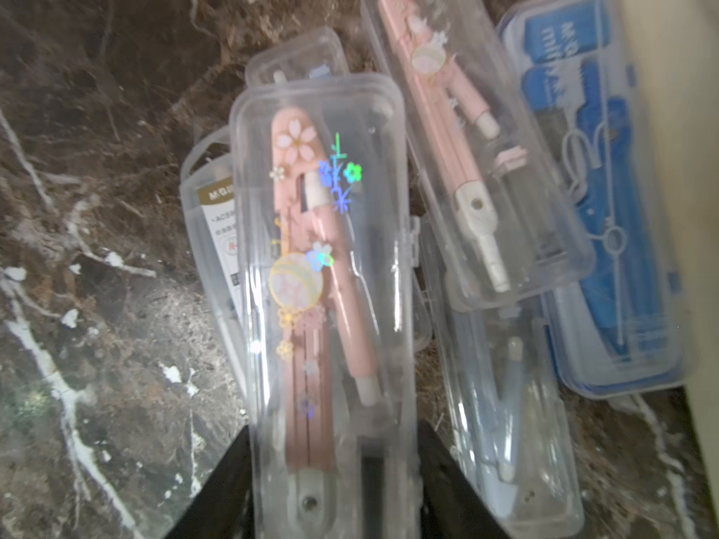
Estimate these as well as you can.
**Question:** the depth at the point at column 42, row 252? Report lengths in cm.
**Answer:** 14.8 cm

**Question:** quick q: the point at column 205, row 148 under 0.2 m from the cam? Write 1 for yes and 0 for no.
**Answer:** 1

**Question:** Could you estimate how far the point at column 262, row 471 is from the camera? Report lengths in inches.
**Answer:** 2.6 in

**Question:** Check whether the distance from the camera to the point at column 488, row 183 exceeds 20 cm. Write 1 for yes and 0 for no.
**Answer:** 0

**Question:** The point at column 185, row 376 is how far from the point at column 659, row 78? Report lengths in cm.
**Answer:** 24.6 cm

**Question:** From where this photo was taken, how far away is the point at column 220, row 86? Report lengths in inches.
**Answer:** 5.7 in

